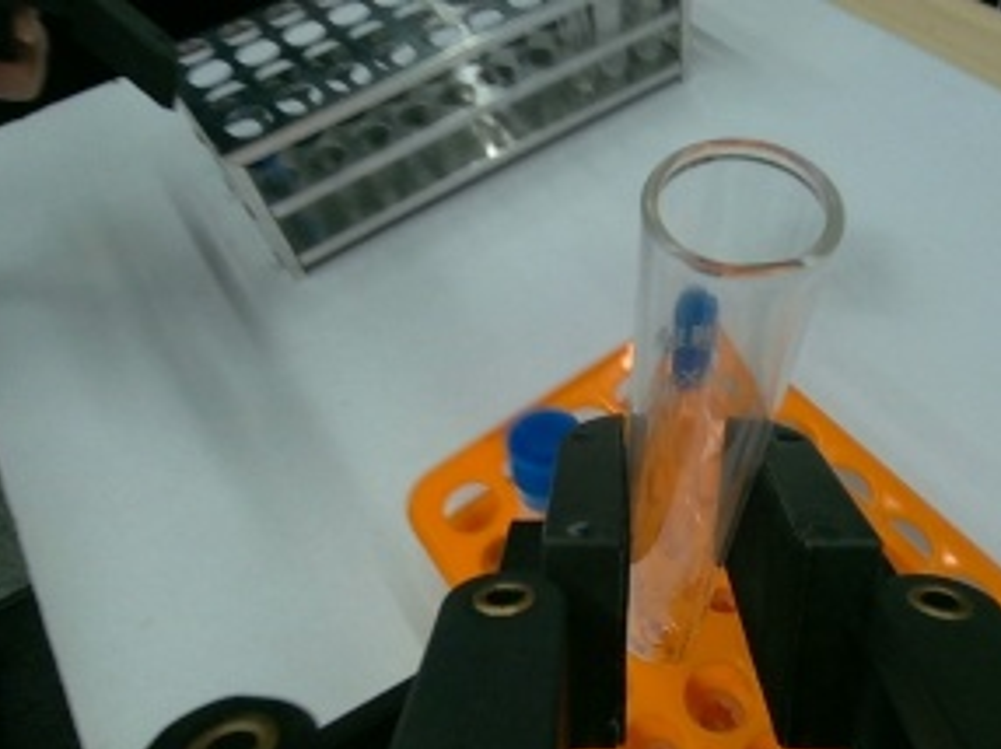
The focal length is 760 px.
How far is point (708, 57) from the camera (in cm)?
43.9
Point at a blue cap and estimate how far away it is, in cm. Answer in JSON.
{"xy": [537, 432], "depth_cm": 15.3}
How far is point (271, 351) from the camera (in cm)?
34.3
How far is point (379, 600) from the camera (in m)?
0.272
